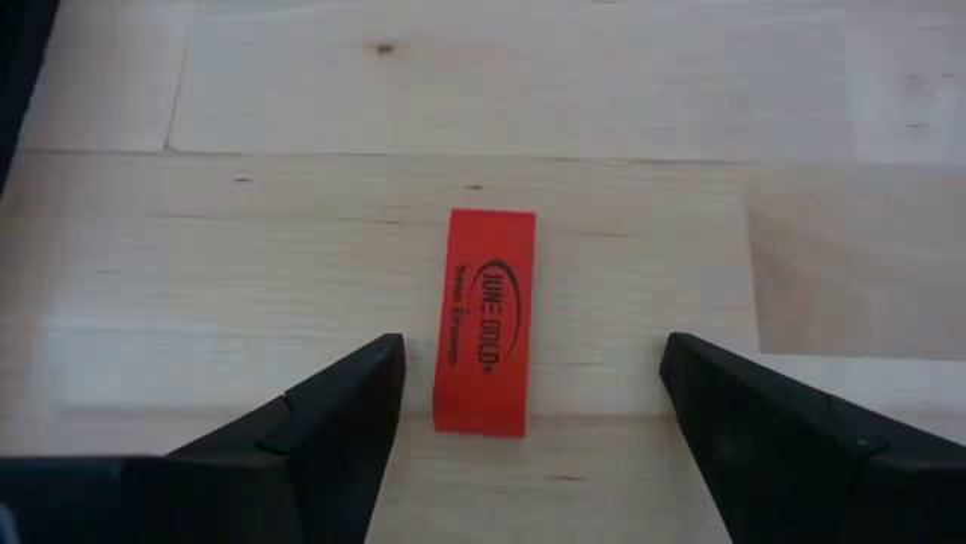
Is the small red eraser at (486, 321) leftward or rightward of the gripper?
Left for the small red eraser at (486, 321).

